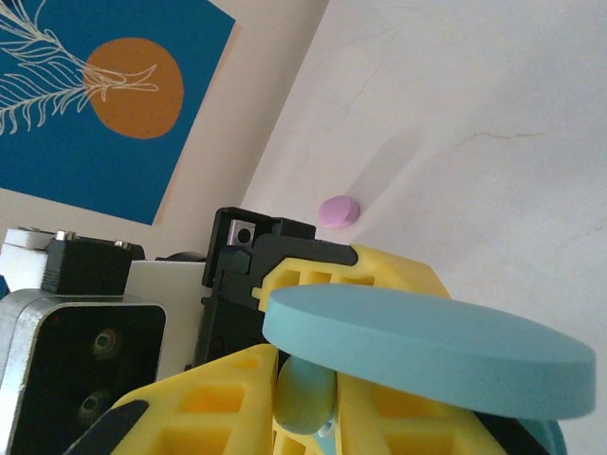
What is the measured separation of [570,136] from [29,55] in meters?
0.69

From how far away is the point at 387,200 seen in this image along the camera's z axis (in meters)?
0.48

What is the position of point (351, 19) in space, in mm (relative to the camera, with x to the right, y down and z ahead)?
(88, -356, 635)

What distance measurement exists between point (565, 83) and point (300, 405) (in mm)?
426

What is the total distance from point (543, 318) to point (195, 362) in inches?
12.52

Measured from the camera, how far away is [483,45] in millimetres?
439

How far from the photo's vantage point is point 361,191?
521mm

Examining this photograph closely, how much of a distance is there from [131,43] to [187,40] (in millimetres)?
93

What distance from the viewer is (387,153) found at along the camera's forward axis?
1.658 feet

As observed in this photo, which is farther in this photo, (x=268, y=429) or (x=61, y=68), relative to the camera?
(x=61, y=68)

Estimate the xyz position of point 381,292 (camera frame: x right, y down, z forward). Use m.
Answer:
(0.018, 0.015, 0.084)

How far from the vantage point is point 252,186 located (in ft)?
2.40

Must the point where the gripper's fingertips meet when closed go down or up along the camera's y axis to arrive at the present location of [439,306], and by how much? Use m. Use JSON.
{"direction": "up", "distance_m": 0.018}

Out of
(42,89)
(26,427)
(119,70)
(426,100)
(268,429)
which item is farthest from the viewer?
(119,70)

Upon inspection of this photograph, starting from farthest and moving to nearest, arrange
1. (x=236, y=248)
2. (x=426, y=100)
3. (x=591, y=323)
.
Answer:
(x=426, y=100) → (x=591, y=323) → (x=236, y=248)

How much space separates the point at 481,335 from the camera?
0.190 ft

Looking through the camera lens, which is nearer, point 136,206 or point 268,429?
point 268,429

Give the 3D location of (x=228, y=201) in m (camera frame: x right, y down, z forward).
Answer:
(-0.155, -0.053, 0.795)

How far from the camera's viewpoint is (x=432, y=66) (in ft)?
1.60

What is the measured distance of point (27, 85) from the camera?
0.54 meters

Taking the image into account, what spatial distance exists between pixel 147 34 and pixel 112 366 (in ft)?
2.09

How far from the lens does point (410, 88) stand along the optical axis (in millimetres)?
504

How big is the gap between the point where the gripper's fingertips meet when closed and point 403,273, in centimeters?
3.6

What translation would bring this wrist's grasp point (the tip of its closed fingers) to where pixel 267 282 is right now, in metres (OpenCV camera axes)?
(-0.012, -0.015, 0.030)

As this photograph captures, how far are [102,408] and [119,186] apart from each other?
626mm

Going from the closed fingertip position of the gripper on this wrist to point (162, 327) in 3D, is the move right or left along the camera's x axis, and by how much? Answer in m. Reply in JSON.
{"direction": "left", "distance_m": 0.047}

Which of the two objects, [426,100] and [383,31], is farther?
[383,31]
